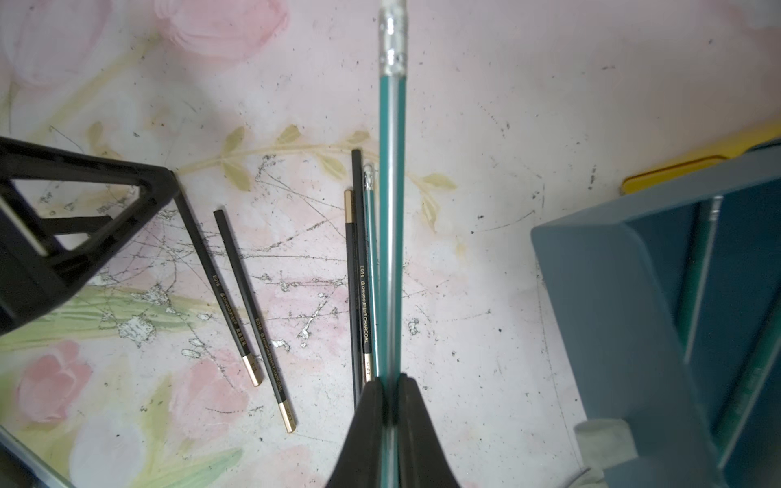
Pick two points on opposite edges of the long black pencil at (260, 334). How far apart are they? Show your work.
Real size ≈ 17.6 cm
Endpoints: (218, 209), (293, 430)
Size in pixels = √((293 - 218)² + (430 - 209)²) = 233 px
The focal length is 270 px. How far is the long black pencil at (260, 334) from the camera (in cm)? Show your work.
Distance from the camera = focal length · real size / size in pixels = 270 · 17.6 / 233 = 20.4 cm
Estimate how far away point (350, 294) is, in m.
0.219
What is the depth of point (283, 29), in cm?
22.5
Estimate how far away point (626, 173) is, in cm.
22.6
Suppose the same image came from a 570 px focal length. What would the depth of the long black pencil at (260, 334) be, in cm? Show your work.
Distance from the camera = focal length · real size / size in pixels = 570 · 17.6 / 233 = 43.1 cm
